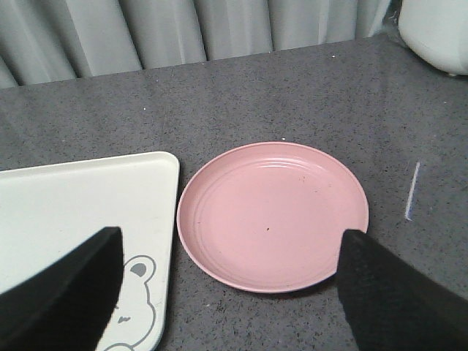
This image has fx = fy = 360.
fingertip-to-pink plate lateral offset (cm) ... 3.8 to the right
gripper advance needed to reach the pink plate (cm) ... 25.7
